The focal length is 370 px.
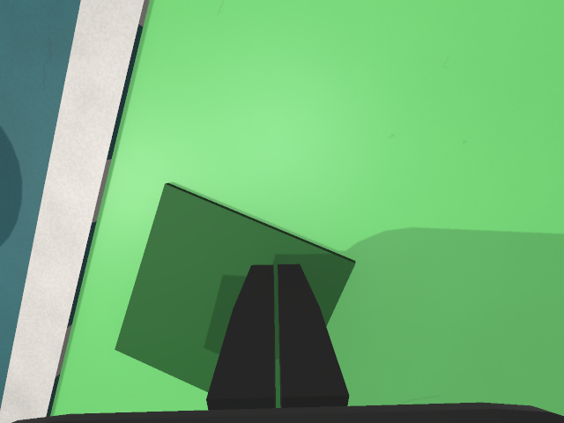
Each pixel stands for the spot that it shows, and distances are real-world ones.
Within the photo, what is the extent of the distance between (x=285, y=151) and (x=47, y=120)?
7.1 centimetres

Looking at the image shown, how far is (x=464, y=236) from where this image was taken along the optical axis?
0.099 meters

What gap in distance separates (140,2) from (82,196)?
0.058m

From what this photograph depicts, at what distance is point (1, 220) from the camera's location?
118mm

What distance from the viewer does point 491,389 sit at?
10.6 cm

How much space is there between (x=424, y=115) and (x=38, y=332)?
0.139 meters

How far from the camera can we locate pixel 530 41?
0.288 ft

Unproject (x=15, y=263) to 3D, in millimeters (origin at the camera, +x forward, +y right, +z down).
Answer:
(120, -87, 17)

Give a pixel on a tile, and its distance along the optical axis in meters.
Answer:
[209, 282], 0.111 meters

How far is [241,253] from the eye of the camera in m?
0.108

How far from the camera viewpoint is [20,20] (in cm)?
10.4

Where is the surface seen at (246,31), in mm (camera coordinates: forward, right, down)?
(97, -9, -47)

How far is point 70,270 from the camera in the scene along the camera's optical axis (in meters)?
0.118

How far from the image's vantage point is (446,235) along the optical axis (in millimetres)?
100

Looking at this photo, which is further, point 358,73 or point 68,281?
point 68,281

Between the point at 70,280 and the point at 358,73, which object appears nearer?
the point at 358,73

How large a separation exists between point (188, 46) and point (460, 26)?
0.228ft
